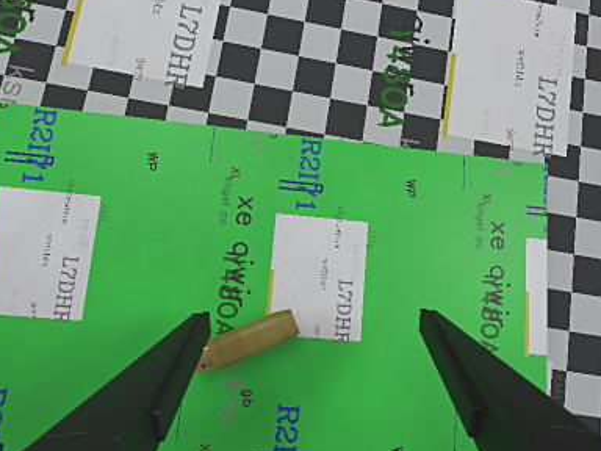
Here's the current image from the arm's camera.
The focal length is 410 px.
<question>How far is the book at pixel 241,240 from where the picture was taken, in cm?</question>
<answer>15.4 cm</answer>
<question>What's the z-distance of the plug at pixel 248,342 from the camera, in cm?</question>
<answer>14.1 cm</answer>
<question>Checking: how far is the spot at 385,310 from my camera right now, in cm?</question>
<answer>15.3 cm</answer>
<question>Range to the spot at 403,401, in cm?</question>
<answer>14.9 cm</answer>
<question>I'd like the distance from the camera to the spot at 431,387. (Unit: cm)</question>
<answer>15.0 cm</answer>
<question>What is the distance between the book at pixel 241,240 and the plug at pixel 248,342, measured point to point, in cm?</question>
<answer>3.7 cm</answer>
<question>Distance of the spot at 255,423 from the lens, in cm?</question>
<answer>14.5 cm</answer>
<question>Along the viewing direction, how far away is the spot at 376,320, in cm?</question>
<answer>15.3 cm</answer>
